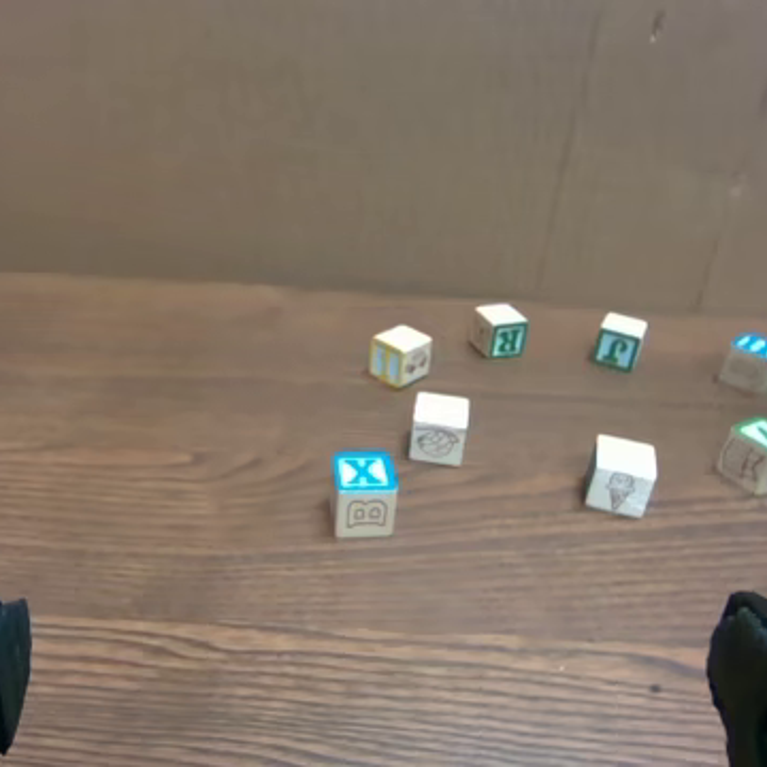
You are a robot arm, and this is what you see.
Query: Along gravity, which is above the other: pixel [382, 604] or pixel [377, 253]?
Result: It's pixel [377, 253].
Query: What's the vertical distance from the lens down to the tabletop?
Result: The camera is at 0.243 m.
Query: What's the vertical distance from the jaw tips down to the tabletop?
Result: I'd estimate 0.166 m.
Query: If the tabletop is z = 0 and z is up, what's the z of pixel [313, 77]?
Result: It's 0.172 m up.
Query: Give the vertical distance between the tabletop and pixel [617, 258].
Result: Its height is 0.043 m.
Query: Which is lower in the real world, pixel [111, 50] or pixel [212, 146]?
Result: Pixel [212, 146] is lower.
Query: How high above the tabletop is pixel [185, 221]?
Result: It's 0.047 m up.
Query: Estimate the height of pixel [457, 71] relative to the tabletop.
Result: It's 0.183 m up.
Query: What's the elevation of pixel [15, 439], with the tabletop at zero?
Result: It's 0.000 m up.
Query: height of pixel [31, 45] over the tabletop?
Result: Its height is 0.183 m.
